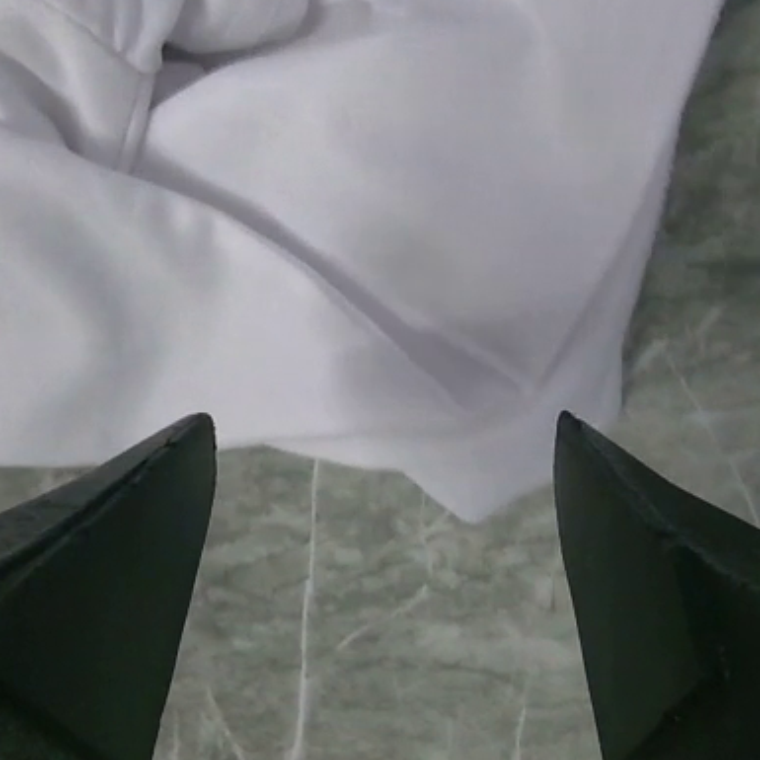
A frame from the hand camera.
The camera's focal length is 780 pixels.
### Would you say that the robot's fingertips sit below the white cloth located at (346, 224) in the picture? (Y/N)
Y

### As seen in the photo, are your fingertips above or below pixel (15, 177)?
below

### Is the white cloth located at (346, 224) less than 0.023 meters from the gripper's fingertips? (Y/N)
N

